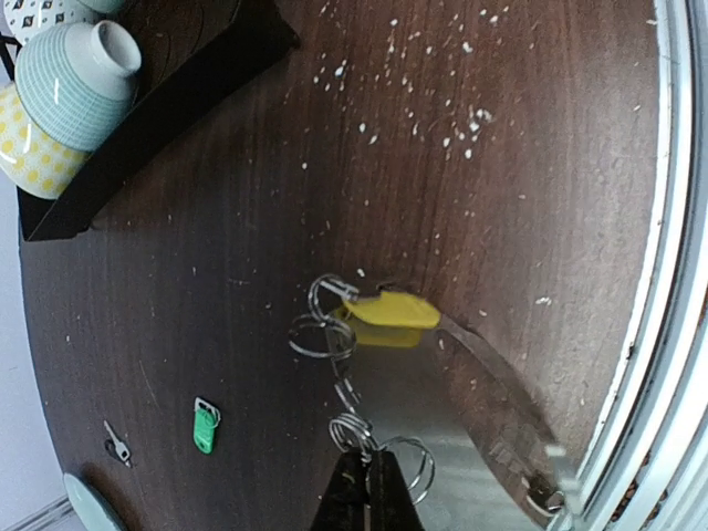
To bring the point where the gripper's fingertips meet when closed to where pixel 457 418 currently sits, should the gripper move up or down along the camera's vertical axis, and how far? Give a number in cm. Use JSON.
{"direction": "down", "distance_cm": 3.2}

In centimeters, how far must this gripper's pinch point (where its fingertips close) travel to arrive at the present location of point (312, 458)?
17.5

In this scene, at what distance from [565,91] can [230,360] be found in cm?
27.5

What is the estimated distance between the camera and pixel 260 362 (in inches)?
9.68

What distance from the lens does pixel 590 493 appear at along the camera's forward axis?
0.181 m

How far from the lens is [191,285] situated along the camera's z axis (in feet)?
0.848

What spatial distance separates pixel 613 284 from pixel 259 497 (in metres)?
0.307

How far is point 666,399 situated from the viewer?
159 mm

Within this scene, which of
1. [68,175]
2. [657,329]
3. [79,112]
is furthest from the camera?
[68,175]

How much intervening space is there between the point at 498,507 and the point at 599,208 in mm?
192

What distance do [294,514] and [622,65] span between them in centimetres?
38.5

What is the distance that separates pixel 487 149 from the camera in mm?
178

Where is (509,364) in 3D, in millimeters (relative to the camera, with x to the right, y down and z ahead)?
(79, 48, 190)

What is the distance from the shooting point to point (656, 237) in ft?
0.503

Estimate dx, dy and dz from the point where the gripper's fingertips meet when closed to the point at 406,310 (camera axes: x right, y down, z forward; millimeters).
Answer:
(22, -34, 108)

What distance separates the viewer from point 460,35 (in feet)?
0.563

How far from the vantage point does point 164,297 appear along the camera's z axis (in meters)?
0.272

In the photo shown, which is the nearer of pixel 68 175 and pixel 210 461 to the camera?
pixel 68 175

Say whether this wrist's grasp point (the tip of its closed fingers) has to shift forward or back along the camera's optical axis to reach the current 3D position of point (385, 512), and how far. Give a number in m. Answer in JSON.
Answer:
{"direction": "back", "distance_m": 0.031}

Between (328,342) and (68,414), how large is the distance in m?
0.473

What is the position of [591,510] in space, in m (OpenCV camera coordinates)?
(0.150, 0.155, 0.182)

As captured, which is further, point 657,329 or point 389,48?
point 389,48

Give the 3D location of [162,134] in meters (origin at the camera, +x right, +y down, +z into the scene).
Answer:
(-0.131, -0.091, 0.204)

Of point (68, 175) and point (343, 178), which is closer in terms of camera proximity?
point (343, 178)

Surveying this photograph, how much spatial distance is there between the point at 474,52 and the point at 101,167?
0.243 meters

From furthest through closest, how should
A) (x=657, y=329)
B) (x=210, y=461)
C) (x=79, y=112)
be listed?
(x=210, y=461) > (x=79, y=112) > (x=657, y=329)

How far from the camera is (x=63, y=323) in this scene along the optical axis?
35.3 cm
